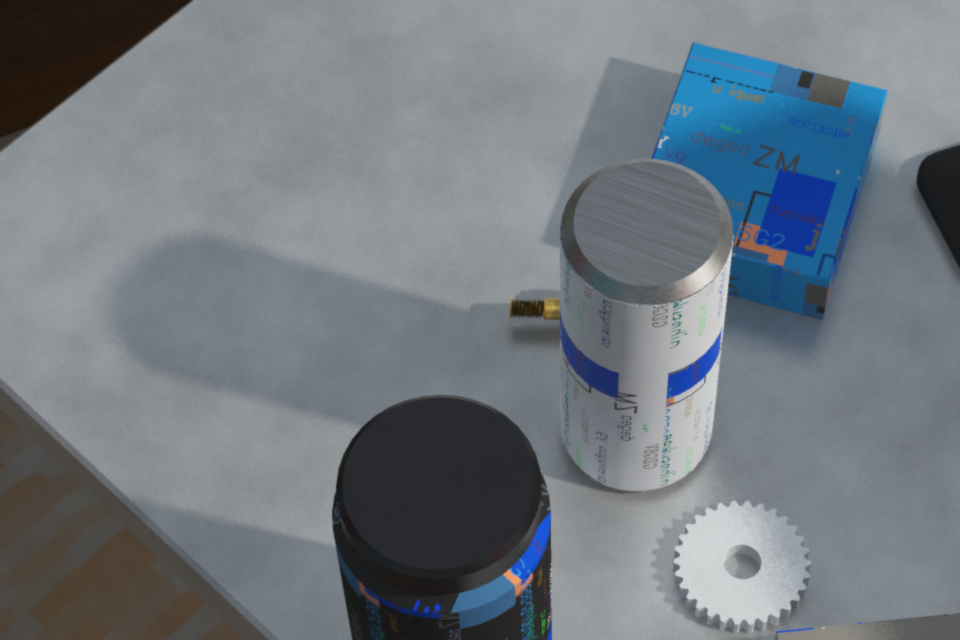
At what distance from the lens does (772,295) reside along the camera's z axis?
91.2cm

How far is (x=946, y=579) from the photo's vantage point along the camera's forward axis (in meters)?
0.863

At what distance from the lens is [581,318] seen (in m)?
0.796

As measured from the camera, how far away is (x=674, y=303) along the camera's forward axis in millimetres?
772

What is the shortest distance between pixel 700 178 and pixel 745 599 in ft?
0.501

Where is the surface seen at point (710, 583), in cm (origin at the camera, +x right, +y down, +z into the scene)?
(7.7, 8.8, 85.7)

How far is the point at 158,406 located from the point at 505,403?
0.123 m

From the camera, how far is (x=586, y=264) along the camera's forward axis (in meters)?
0.774

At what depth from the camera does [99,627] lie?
177.1 cm

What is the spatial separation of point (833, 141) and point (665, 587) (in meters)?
0.177

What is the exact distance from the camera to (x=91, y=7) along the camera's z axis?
2.030 m

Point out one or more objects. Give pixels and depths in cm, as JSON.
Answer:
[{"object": "can", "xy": [641, 321], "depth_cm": 77.9}, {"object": "box", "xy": [776, 167], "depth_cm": 91.6}]

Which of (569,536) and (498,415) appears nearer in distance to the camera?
(498,415)

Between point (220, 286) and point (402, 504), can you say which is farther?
point (220, 286)

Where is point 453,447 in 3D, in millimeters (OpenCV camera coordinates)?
(-8, 37, 741)

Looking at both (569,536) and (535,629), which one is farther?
(569,536)

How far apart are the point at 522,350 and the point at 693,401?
9.6 centimetres

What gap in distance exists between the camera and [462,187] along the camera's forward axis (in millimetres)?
949
